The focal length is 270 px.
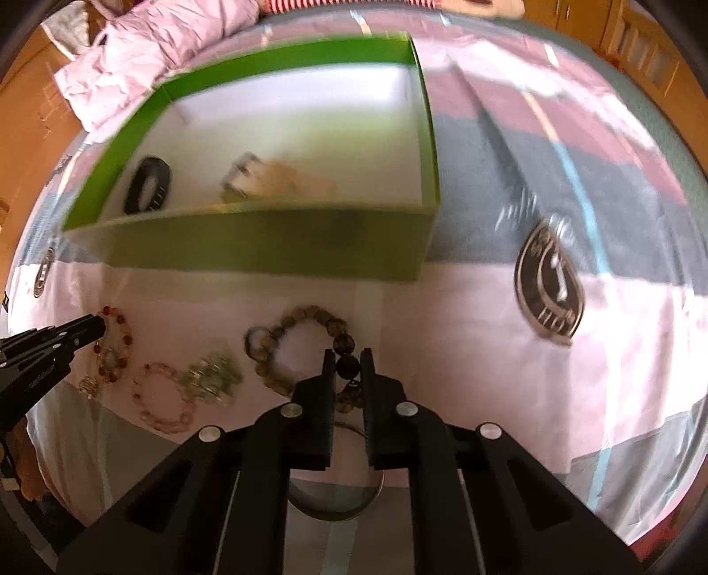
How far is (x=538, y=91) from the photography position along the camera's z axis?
0.737 feet

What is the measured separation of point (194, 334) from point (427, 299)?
0.147 meters

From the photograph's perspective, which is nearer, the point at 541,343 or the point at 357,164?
the point at 541,343

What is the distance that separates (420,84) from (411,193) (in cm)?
7.4

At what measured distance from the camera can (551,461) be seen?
0.328ft

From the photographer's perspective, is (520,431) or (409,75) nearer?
(520,431)

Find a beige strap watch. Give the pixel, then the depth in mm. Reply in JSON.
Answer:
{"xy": [266, 182], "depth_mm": 116}

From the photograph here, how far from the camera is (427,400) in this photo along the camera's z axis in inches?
5.19

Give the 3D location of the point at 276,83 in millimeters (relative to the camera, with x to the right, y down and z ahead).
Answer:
(-72, -203, 207)

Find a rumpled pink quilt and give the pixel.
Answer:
(146, 49)

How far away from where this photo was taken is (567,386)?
110mm

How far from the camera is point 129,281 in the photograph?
0.175 meters

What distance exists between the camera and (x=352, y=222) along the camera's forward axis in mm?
101

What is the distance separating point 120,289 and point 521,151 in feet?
1.227

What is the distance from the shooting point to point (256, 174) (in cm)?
11.9

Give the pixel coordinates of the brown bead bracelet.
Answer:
(303, 315)

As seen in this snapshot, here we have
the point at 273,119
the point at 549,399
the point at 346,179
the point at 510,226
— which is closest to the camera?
the point at 549,399

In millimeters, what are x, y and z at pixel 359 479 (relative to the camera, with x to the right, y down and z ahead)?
(6, 102, 120)

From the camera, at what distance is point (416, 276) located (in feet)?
0.472

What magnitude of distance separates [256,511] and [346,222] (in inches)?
3.78
